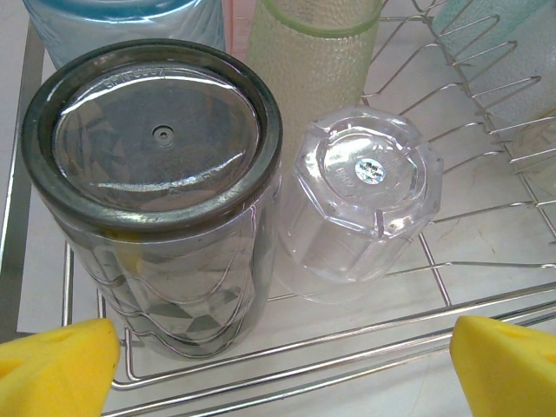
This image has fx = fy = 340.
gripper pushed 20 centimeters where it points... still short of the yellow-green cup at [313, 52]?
No
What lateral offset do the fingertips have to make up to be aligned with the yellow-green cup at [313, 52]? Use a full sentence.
The lateral offset of the yellow-green cup at [313, 52] from the gripper fingertips is 0.014 meters to the right.
